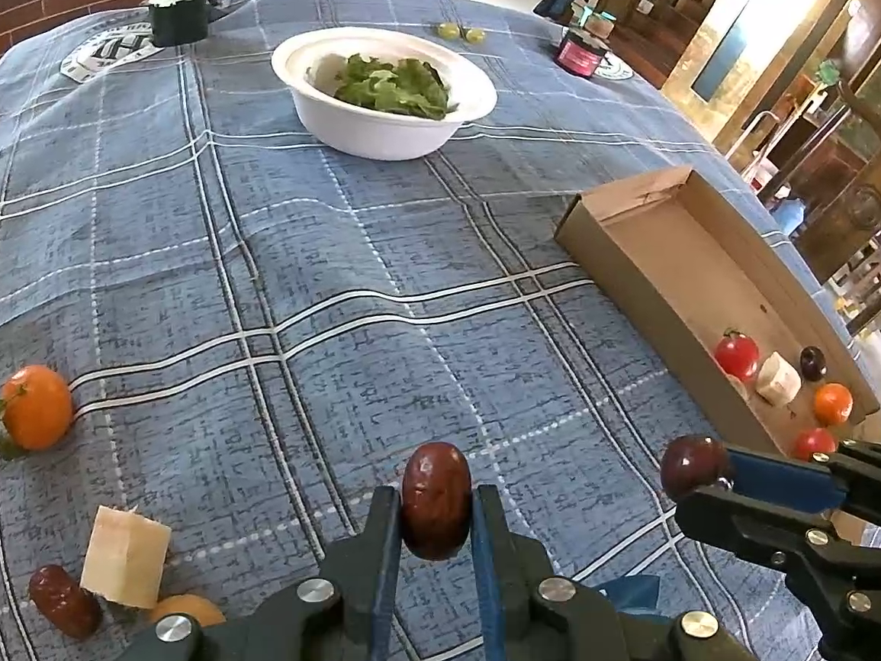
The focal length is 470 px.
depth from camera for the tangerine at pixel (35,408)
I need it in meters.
0.136
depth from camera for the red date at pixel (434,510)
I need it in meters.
0.113
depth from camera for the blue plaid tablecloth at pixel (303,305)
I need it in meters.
0.213
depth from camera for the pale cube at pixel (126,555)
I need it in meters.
0.121
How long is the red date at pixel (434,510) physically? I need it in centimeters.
3.1
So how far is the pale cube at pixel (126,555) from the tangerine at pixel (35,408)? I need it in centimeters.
7.4
